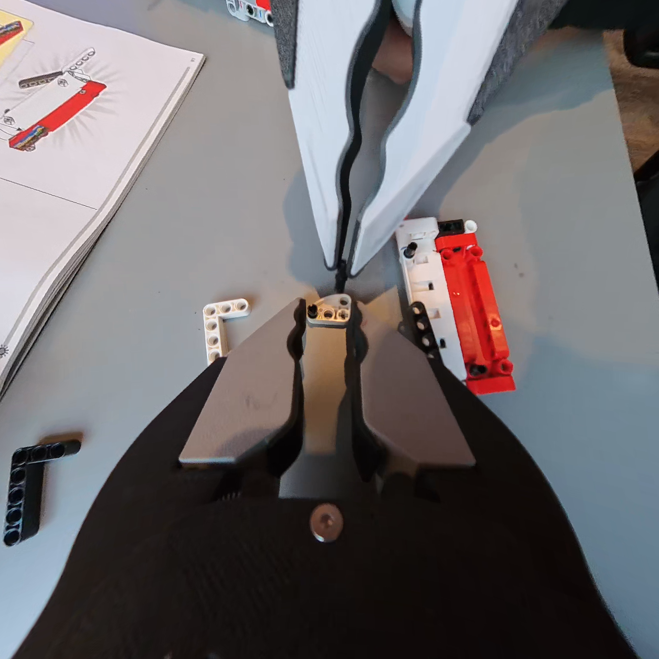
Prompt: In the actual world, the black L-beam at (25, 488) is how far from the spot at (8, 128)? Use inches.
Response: Around 8.3 in, point to point.

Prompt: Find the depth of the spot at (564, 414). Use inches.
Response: Close to 5.7 in.

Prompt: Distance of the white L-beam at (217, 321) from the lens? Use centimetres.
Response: Somewhere near 14.4 cm.

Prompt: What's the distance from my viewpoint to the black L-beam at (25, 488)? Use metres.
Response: Close to 0.122 m.

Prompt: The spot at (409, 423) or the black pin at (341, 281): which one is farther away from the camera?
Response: My answer is the black pin at (341, 281).

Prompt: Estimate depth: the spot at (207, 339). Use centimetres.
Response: The spot at (207, 339) sits about 14.3 cm away.

